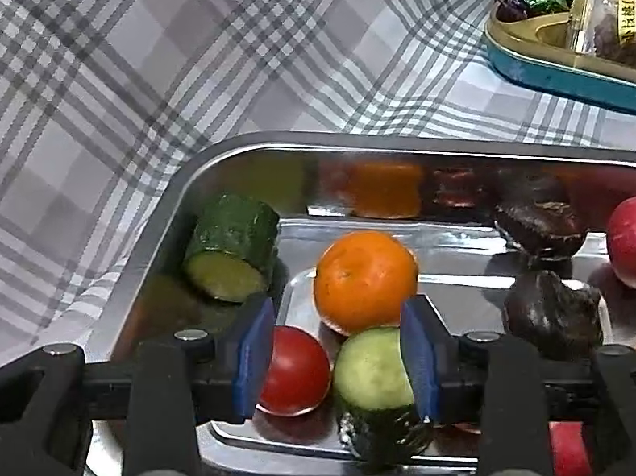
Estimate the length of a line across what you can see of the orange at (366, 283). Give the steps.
Physical size ≈ 3.9 cm
Edges: (313, 283), (416, 283)
Size in the image = 416 − 313 = 103 px
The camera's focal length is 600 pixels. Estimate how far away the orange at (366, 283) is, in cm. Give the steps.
Depth = focal length × physical size ÷ size in the image = 600 × 3.9 ÷ 103 = 22.7 cm
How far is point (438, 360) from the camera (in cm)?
10.6
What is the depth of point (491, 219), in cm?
27.7
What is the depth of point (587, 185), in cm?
26.8
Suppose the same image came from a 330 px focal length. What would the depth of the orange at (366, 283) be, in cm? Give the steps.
Depth = focal length × physical size ÷ size in the image = 330 × 3.9 ÷ 103 = 12.5 cm
